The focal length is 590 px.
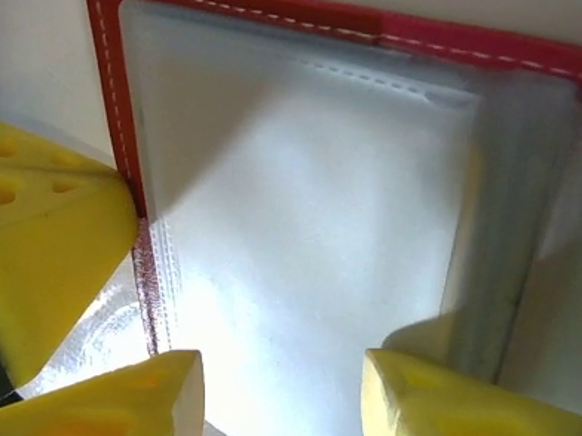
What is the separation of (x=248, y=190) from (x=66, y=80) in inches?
2.29

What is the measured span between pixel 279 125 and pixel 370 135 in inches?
0.63

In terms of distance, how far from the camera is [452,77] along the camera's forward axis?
70 mm

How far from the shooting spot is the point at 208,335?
137 mm

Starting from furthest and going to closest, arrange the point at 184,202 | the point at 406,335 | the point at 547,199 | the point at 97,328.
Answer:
the point at 97,328 → the point at 184,202 → the point at 406,335 → the point at 547,199

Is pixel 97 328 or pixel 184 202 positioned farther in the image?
pixel 97 328

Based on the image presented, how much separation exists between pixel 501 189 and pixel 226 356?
0.083 m

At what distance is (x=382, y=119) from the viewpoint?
0.256 feet

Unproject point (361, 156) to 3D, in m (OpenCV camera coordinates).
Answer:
(0.010, -0.009, 0.083)

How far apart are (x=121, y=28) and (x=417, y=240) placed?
0.216ft

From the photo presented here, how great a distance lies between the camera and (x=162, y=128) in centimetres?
10.8

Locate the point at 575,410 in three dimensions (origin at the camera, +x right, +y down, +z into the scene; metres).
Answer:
(0.040, 0.027, 0.086)

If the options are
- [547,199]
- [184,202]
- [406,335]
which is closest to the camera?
[547,199]

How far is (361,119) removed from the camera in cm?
8.0

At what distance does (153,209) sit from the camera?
0.124 metres

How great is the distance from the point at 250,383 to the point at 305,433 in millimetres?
16

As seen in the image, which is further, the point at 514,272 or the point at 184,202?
the point at 184,202

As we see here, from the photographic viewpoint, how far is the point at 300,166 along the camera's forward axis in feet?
0.299

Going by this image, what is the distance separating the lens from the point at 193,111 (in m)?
0.100

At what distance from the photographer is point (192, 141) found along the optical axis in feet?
0.342

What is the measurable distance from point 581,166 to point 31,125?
0.431ft

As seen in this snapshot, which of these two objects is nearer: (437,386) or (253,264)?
(437,386)

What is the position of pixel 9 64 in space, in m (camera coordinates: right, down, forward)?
(-0.071, -0.038, 0.141)
